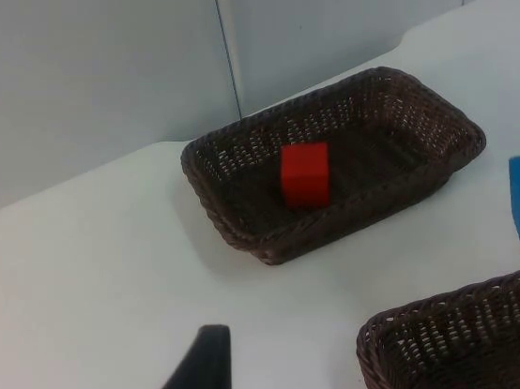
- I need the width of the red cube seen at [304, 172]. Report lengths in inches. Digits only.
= 2.0
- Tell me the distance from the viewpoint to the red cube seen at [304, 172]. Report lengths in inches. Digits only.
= 23.5
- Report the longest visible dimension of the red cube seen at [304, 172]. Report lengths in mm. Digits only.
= 73
